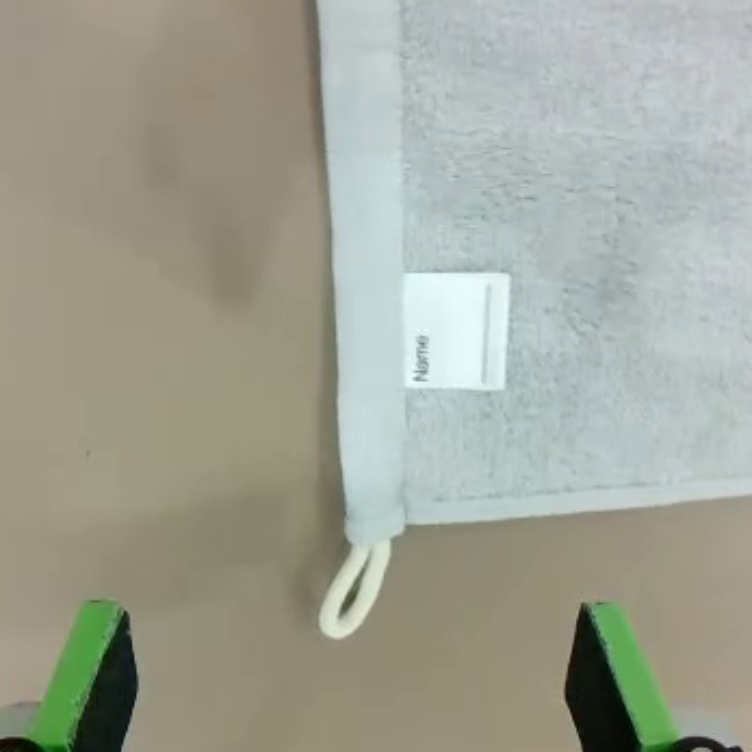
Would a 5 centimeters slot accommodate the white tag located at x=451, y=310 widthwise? Yep
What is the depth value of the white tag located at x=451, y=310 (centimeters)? 19.5 centimeters
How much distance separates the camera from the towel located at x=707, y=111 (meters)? 0.177 meters
